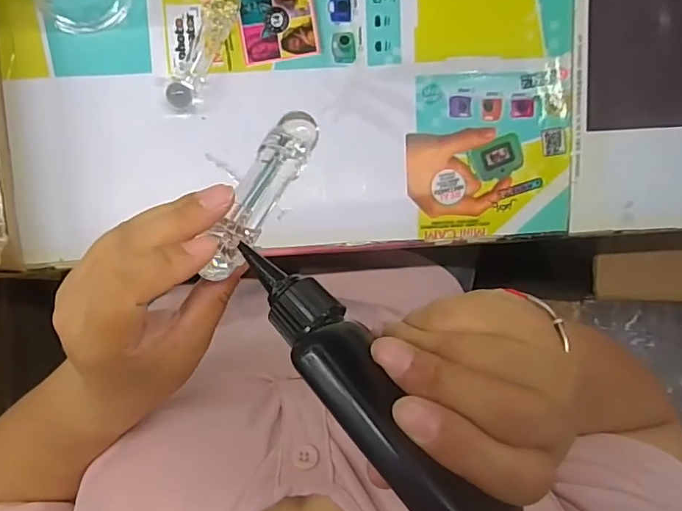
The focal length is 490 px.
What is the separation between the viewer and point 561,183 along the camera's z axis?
0.463 meters

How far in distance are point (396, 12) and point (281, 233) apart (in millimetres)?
198

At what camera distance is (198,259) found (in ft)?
0.628

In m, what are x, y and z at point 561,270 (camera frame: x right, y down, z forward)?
(0.272, 0.026, 0.684)

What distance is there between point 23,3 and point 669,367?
0.956 metres

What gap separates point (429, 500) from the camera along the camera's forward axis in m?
0.149

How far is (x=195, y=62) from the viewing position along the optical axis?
40.1cm

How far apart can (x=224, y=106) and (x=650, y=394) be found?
37.4 centimetres

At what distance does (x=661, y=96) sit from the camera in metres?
0.477

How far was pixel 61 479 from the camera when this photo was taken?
0.923 ft

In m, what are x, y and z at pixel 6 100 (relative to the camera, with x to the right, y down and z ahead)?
(-0.266, -0.122, 0.369)

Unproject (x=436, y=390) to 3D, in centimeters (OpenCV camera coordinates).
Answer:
(3.0, 4.5, 16.4)

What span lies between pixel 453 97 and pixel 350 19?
105 millimetres

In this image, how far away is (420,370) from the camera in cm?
16.9

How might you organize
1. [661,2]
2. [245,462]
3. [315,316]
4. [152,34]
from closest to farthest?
[315,316] → [245,462] → [152,34] → [661,2]

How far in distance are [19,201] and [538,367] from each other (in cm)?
38.5

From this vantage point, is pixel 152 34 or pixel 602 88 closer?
pixel 152 34

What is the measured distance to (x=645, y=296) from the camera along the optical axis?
0.627 meters

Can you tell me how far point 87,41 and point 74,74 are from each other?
2.8cm

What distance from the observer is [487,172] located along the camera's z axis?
1.484 feet

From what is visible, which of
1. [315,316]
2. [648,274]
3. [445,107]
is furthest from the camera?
[648,274]

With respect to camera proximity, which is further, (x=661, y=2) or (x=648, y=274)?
(x=648, y=274)

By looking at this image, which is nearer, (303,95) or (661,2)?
(303,95)
